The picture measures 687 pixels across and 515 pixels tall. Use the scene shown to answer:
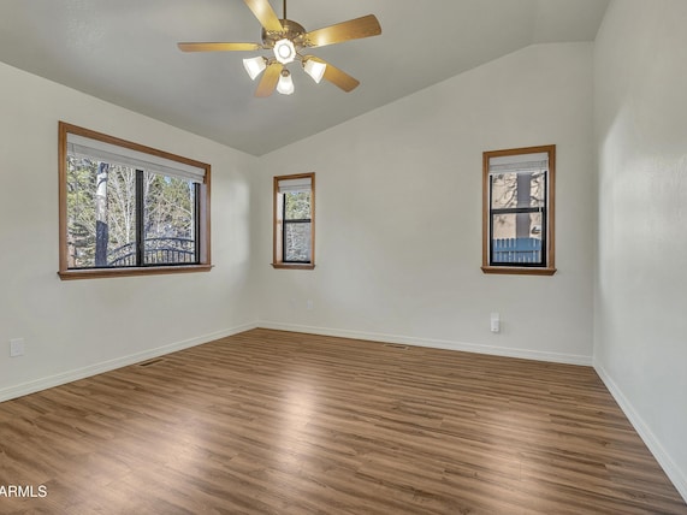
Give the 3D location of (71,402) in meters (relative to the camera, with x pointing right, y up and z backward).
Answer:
(-2.02, -1.08, -2.79)

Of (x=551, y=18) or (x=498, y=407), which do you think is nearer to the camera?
(x=498, y=407)

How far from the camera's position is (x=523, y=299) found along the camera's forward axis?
12.9 feet

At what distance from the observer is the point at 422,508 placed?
163cm

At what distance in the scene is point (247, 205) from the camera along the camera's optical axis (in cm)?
533

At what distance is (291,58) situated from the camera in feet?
7.91

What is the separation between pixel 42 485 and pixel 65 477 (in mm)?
89

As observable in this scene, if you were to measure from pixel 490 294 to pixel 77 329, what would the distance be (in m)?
4.02

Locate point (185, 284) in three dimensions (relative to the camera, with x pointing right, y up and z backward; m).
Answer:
(-1.85, -0.32, -4.39)

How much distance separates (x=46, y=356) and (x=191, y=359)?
1.23 meters

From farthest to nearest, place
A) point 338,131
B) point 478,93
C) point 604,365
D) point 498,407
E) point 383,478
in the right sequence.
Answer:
point 338,131
point 478,93
point 604,365
point 498,407
point 383,478

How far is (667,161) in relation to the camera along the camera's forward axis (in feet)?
6.38

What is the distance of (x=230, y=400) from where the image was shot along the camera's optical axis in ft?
9.34

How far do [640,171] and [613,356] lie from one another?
1.49 meters

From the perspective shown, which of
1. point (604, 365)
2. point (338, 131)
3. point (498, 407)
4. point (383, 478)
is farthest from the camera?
point (338, 131)

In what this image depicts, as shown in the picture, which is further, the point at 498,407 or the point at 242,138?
the point at 242,138

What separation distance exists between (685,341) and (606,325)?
5.14 feet

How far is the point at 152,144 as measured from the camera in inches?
156

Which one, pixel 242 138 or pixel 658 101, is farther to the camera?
pixel 242 138

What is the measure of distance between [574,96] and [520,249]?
1.58m

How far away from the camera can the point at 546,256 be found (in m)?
3.84

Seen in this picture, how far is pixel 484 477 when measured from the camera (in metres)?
1.85

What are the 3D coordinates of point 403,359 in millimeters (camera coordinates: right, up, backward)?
(630, -1065, -3915)
